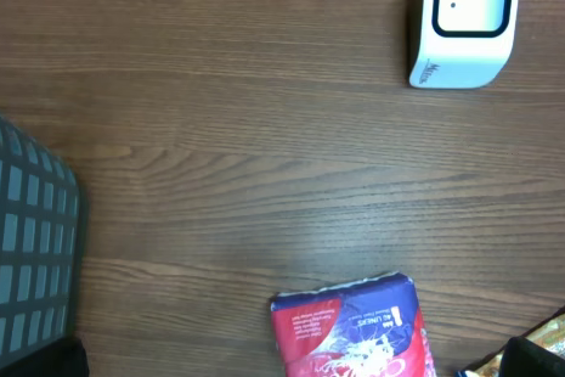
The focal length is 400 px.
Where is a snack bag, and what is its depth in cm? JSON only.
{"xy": [349, 326], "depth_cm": 35.0}
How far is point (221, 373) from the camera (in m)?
0.402
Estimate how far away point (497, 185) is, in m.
0.422
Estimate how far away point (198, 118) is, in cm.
43.7
